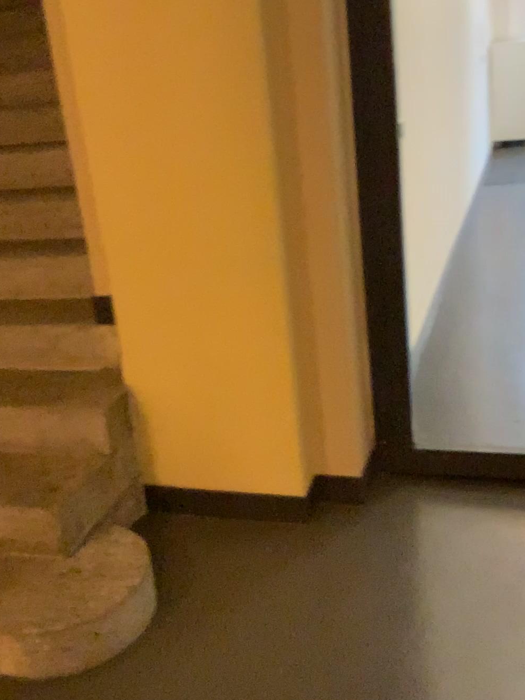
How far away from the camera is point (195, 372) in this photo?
2.55 metres

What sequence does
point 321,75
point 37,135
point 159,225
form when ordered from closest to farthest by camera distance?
point 321,75, point 159,225, point 37,135

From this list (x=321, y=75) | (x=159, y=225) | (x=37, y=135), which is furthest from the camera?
(x=37, y=135)

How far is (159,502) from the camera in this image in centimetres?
274

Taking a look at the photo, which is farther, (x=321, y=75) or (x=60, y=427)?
(x=60, y=427)

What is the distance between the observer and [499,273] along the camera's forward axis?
476 cm

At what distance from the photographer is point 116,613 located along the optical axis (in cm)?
212

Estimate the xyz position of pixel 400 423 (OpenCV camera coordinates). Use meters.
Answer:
(0.46, 0.24, 2.83)

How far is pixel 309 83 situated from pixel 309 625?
1.41 meters

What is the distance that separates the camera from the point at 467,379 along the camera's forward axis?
3464mm

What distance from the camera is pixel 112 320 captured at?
102 inches

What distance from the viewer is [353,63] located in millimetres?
2362

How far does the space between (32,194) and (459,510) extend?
2104 millimetres

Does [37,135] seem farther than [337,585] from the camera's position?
Yes

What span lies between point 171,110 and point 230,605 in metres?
1.33

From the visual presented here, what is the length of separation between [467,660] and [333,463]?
81cm

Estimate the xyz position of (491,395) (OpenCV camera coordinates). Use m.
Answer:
(0.88, 0.18, 3.30)

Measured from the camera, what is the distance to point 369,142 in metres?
2.46

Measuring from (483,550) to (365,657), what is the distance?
54cm

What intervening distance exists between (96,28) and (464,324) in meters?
2.43

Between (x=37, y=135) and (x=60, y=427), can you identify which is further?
(x=37, y=135)

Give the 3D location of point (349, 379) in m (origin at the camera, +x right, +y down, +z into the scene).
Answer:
(0.26, 0.09, 2.58)

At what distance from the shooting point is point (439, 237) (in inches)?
183
